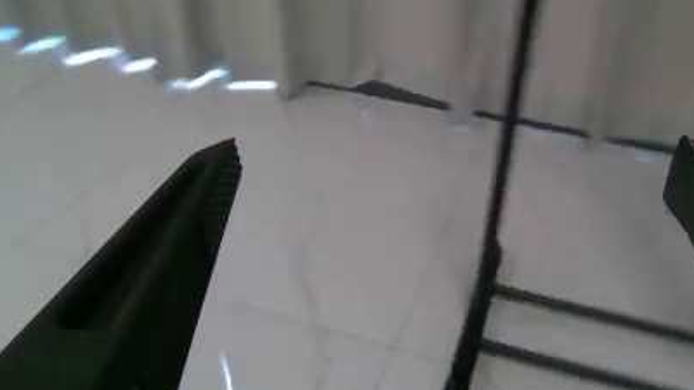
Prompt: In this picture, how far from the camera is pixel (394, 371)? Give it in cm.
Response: About 94 cm.

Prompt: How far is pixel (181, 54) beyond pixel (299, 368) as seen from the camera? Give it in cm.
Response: About 76 cm.

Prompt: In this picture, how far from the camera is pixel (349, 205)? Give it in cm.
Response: About 129 cm.

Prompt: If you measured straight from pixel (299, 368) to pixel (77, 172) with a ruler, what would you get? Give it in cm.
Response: About 77 cm.

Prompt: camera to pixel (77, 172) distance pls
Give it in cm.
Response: About 138 cm.

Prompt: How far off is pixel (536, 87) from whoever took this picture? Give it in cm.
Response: About 152 cm.

